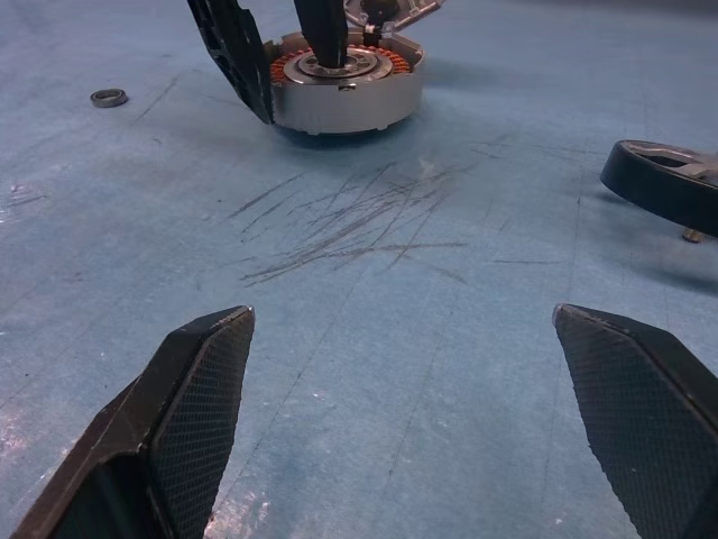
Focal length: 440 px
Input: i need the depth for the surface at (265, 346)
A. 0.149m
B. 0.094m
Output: A. 0.149m
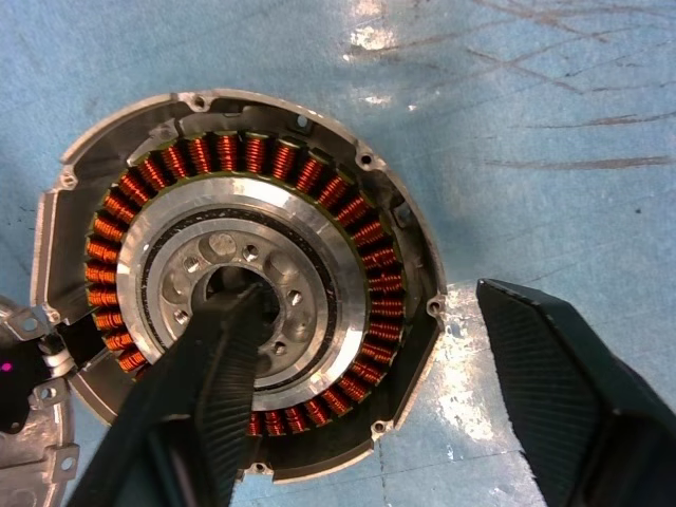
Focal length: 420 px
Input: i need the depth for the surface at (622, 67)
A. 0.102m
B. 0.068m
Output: A. 0.102m
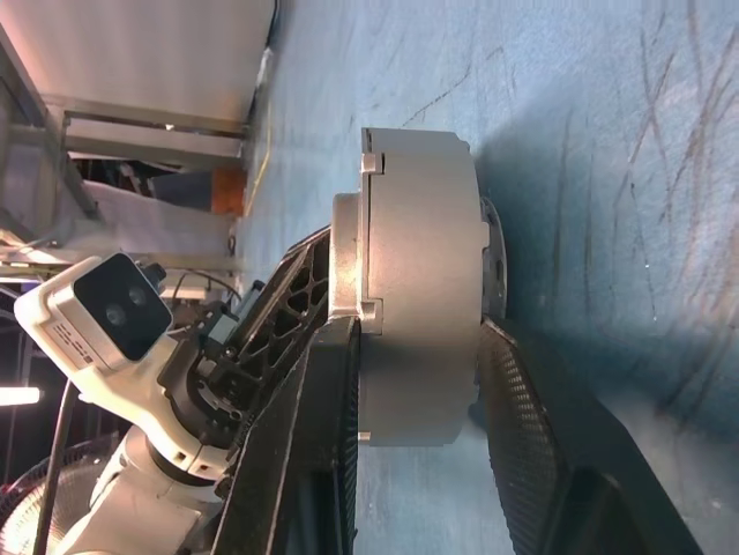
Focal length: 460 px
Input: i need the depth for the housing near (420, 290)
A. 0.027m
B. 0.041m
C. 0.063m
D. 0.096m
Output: D. 0.096m
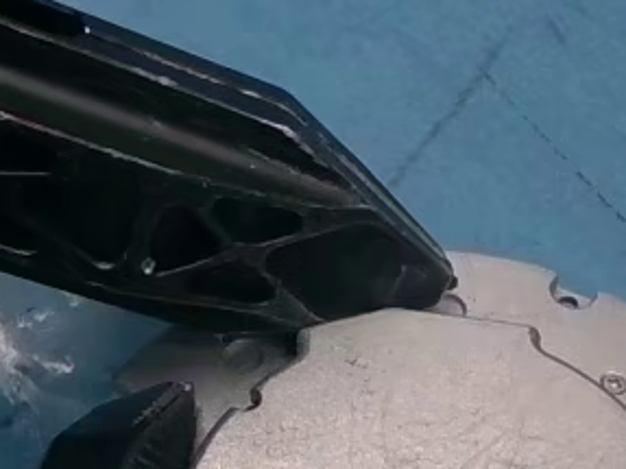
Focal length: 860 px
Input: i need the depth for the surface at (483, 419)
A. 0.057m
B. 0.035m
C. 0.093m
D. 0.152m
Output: C. 0.093m
